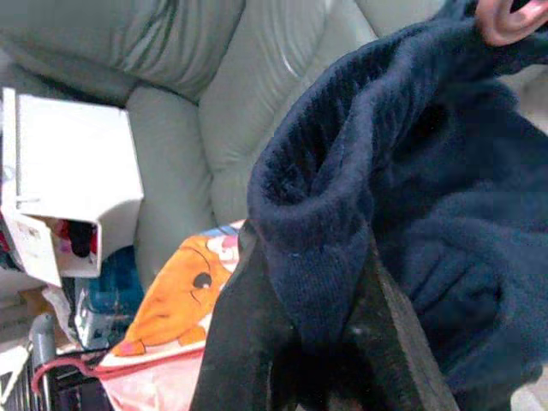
Q: Are the camera and the spot at (242, 157) more than 300 millimetres apart? Answer yes or no.
A: yes
Q: In this picture, how far from the camera is the spot at (124, 221)?
A: 938 millimetres
Q: Where along the depth axis is the spot at (225, 110), counting from the camera?
A: 847 millimetres
Q: Could you figure out which of the spot at (84, 261) and the spot at (154, 203) is farther away?
A: the spot at (84, 261)
Q: Camera-to-spot at (98, 72) range?
A: 923 millimetres
Q: How far into the scene is the spot at (109, 316), counting from the camera?
A: 1090 millimetres
